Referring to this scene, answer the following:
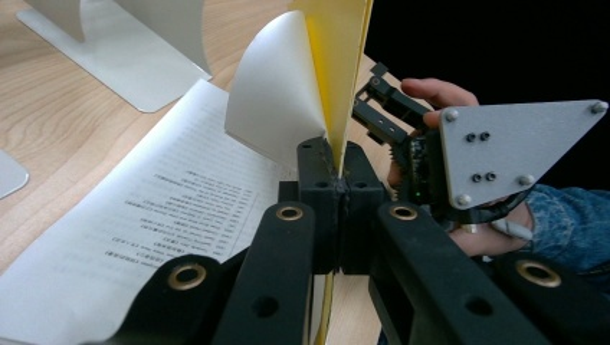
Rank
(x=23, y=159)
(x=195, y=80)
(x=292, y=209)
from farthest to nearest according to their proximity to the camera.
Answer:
(x=195, y=80), (x=23, y=159), (x=292, y=209)

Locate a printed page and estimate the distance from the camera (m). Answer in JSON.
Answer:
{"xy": [159, 209], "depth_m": 0.210}

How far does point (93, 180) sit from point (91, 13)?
7.00 inches

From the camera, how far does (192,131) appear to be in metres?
0.26

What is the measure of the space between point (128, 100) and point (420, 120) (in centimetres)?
22.6

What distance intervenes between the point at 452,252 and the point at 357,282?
0.659 feet

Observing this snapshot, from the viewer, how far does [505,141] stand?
0.16 meters

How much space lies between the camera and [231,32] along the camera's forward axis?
36.0cm

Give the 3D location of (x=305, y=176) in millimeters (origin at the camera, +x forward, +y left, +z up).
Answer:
(93, 0, -1)

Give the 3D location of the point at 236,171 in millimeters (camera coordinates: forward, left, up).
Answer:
(255, 56, 1)

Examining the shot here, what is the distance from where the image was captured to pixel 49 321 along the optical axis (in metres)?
0.16

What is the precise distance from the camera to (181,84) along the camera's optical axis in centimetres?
28.2

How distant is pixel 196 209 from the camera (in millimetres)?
222

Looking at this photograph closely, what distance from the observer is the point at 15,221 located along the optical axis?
0.563ft

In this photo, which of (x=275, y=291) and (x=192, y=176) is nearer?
(x=275, y=291)

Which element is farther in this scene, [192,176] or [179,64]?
[179,64]

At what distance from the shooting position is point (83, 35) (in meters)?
0.23

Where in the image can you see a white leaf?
[277, 101]

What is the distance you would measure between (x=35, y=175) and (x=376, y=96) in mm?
233
